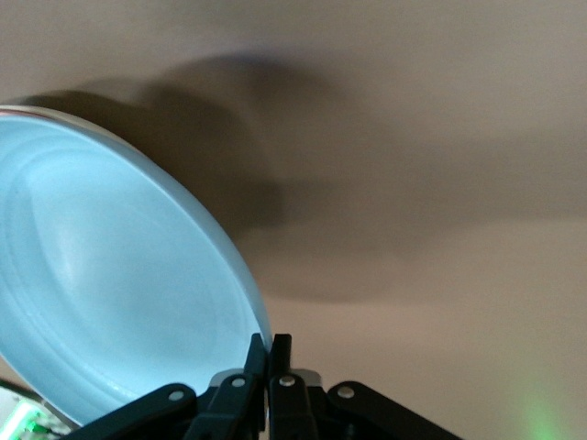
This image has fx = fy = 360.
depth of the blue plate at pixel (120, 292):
21.2 centimetres
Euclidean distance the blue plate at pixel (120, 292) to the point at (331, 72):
17.4 centimetres
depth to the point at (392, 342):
31.8 centimetres
